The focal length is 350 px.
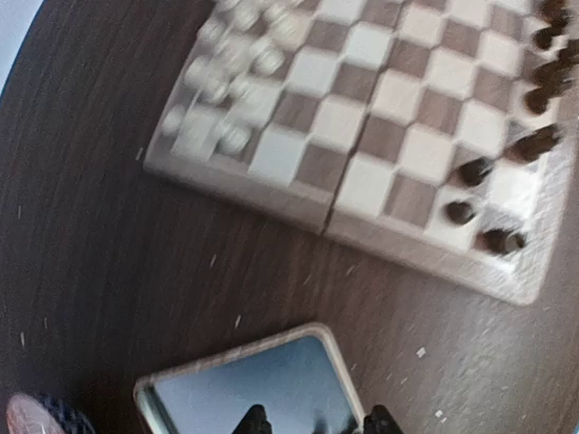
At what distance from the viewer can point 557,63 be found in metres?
0.166

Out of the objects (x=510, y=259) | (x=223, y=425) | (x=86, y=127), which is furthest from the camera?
(x=86, y=127)

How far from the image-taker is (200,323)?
25.3cm

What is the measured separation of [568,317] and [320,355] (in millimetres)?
185

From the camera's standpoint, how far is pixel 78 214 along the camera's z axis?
29.0cm

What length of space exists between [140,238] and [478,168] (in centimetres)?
25.0

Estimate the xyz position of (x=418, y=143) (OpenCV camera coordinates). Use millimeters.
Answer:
(78, -45, 203)

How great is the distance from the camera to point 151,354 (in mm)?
262

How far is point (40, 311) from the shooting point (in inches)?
11.66

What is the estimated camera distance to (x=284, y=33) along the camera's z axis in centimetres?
22.8

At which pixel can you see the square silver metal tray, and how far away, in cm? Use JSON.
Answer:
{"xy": [231, 386], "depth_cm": 24.2}

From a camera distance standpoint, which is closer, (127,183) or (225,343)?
(225,343)

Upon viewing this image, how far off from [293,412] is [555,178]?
0.797ft

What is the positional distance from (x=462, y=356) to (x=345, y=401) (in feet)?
0.288

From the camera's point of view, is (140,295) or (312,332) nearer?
(312,332)

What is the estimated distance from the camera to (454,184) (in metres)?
0.197

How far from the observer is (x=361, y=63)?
21.5 centimetres

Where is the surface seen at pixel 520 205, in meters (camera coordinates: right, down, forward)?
(0.142, -0.009, 0.186)
